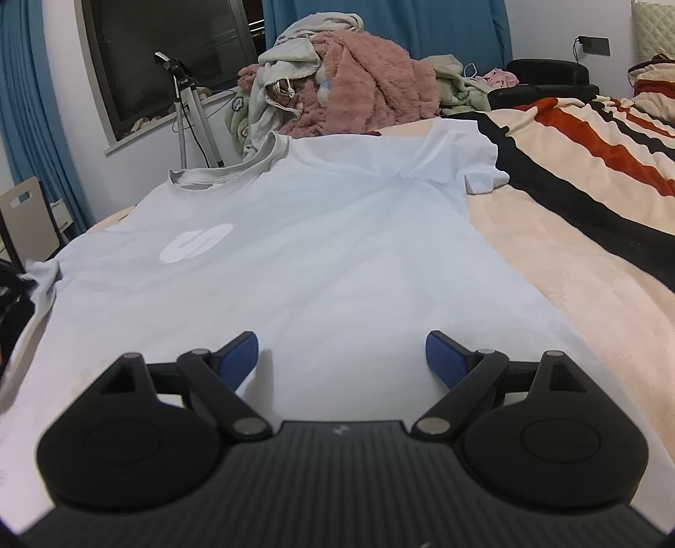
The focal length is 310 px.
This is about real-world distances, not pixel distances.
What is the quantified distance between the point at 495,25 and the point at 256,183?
75.72 inches

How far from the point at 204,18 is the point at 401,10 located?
3.516 feet

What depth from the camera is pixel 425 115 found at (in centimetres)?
102.3

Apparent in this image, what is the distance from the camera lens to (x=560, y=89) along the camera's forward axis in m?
0.89

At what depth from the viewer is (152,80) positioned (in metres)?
1.30

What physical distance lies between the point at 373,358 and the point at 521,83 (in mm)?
1840

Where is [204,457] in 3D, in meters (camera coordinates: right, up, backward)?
(-0.025, -0.036, -0.045)

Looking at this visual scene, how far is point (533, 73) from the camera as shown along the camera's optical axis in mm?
1236

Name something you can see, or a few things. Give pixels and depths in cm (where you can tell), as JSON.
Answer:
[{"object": "black armchair", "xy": [549, 80]}, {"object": "striped blanket", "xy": [591, 177], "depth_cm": 30.5}, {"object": "tripod", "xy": [193, 107], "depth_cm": 109.6}, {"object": "dark window", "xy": [171, 51]}, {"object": "pale chair", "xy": [25, 215]}]

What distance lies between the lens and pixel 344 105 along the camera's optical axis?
36.41 inches

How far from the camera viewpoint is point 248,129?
4.035 ft

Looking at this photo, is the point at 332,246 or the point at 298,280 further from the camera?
the point at 332,246

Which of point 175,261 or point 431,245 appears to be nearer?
point 431,245

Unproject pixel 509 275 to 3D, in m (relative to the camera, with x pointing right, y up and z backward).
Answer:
(0.116, -0.009, -0.196)

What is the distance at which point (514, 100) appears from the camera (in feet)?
2.97

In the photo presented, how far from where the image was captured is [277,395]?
155mm

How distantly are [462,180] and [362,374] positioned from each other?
0.28 m

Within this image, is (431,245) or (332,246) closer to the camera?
(431,245)
